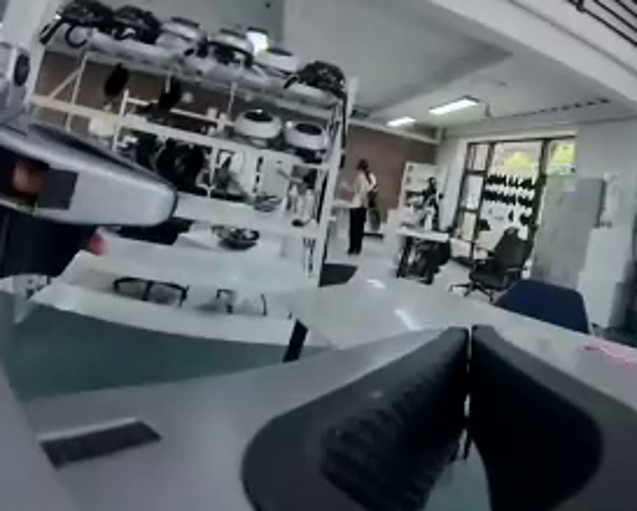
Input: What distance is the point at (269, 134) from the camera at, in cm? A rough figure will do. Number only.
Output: 229
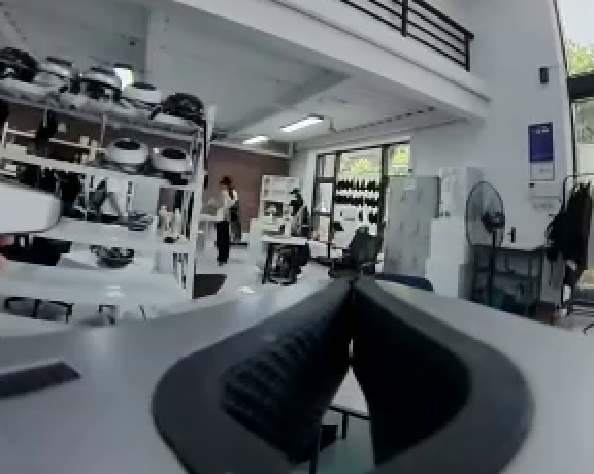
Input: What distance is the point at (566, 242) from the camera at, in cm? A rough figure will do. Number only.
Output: 253
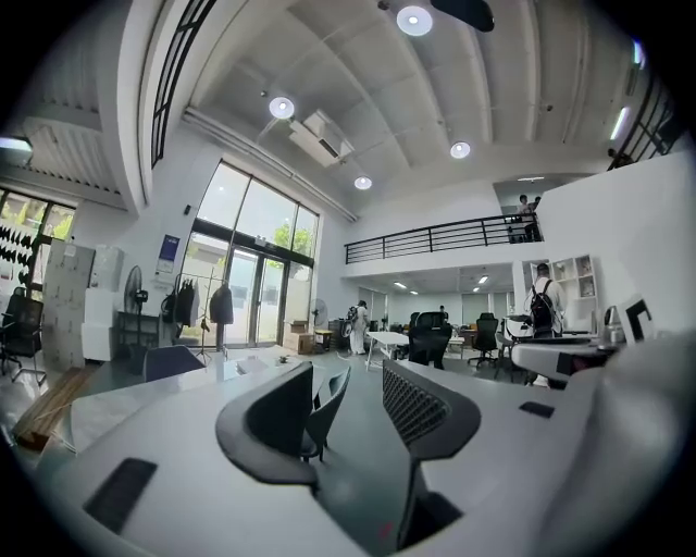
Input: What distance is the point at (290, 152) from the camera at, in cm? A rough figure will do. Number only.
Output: 424
